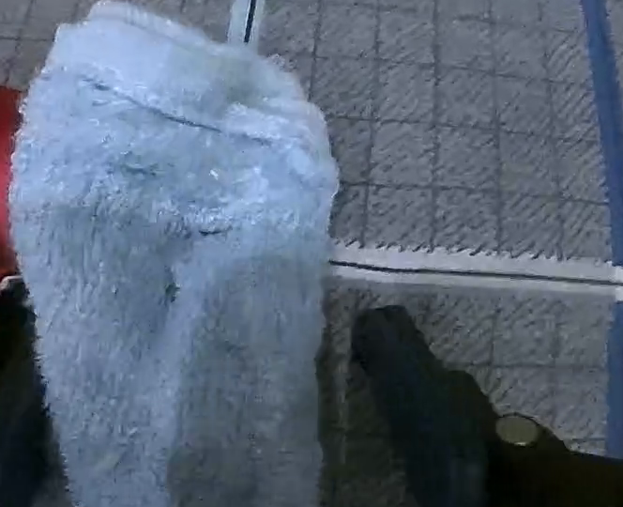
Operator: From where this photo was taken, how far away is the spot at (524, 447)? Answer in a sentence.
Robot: The z-distance from the camera to the spot at (524, 447) is 7.8 centimeters.
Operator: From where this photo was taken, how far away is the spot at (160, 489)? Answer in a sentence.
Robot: The z-distance from the camera to the spot at (160, 489) is 8.5 centimeters.
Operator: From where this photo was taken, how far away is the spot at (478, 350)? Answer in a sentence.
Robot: The z-distance from the camera to the spot at (478, 350) is 12.5 centimeters.
